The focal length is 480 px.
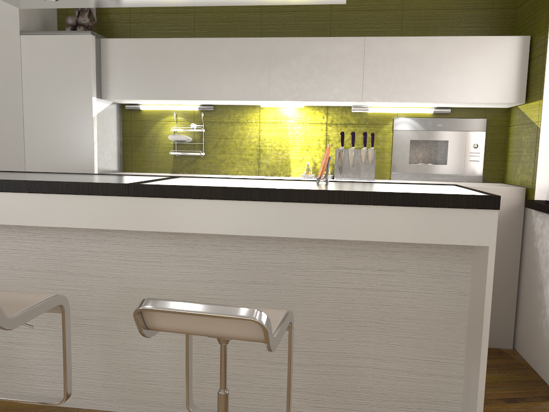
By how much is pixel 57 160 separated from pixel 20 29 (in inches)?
37.5

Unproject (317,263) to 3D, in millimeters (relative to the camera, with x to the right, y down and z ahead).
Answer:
(192, 257, 2119)

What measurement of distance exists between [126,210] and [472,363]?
62.0 inches

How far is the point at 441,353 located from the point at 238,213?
109cm

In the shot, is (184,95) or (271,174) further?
(271,174)

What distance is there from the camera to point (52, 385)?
2352 mm

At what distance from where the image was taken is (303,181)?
8.21ft

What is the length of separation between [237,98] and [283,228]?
1.70 meters

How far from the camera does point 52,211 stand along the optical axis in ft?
6.65

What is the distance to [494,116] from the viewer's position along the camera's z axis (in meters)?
3.47

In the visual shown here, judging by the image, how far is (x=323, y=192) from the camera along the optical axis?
1.87 metres

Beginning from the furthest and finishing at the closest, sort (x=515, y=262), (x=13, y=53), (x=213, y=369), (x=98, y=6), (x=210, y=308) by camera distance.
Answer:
(x=13, y=53) > (x=515, y=262) > (x=98, y=6) > (x=213, y=369) > (x=210, y=308)

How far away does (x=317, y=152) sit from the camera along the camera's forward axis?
3661 mm

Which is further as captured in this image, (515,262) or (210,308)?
(515,262)

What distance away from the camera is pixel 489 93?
315 cm

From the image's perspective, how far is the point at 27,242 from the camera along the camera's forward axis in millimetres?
2284

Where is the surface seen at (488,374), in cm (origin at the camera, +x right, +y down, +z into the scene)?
(126, 100, 281)

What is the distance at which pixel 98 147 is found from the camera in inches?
137

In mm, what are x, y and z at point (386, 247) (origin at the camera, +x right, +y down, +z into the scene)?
(490, 181, 2074)

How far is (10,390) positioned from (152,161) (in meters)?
1.96

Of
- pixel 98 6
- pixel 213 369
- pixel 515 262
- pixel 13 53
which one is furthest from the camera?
pixel 13 53

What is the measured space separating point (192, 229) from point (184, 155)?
194cm

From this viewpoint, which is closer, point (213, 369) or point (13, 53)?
point (213, 369)
